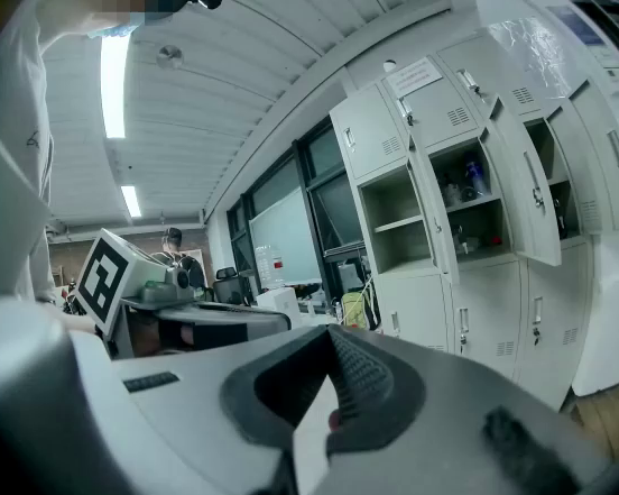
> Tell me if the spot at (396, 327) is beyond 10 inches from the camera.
yes
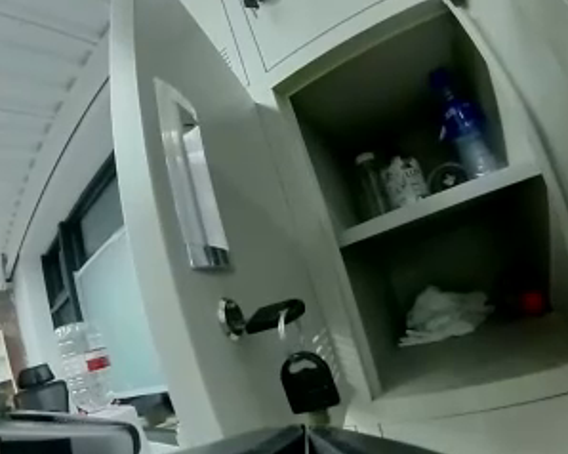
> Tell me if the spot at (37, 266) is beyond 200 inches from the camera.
no
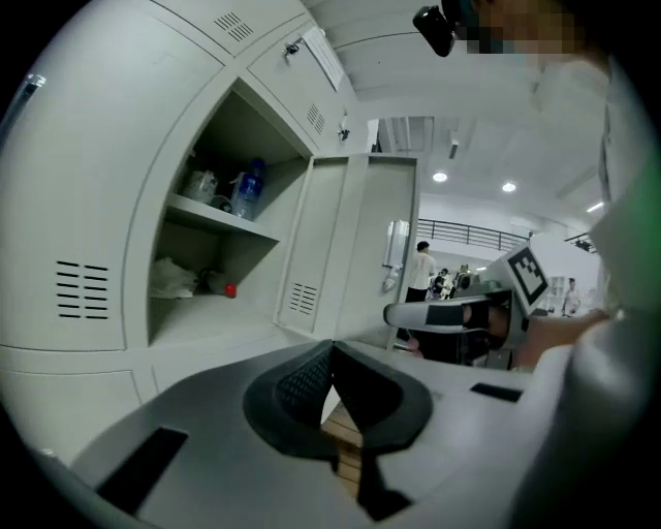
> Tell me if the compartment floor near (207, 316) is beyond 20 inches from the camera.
no
